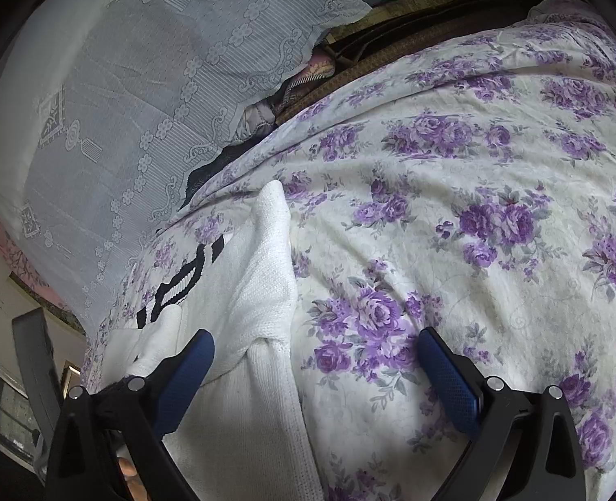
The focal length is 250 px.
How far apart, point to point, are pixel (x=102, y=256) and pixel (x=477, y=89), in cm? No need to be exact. Roughly 100 centimeters
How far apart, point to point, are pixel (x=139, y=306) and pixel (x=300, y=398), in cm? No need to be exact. Roughly 41 centimeters
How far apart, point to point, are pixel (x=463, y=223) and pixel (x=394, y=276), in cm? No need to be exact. Roughly 5 centimeters
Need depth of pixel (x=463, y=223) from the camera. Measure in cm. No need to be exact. Roughly 11 centimeters
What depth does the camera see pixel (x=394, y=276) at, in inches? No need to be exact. Roughly 5 inches
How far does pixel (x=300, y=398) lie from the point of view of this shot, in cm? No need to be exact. Roughly 11 centimeters
